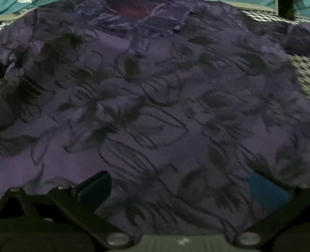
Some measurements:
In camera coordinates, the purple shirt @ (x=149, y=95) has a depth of 26.5 cm.
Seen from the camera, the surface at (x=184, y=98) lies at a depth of 27.0 cm.
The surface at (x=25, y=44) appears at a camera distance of 29.6 cm.
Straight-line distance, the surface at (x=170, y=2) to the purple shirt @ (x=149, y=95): 28.6 cm.
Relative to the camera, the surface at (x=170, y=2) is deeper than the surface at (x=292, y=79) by 12.8 cm.
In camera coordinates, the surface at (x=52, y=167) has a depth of 19.0 cm.
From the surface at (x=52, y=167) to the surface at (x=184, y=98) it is 17.1 cm.
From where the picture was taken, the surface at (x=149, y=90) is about 27.0 cm away.
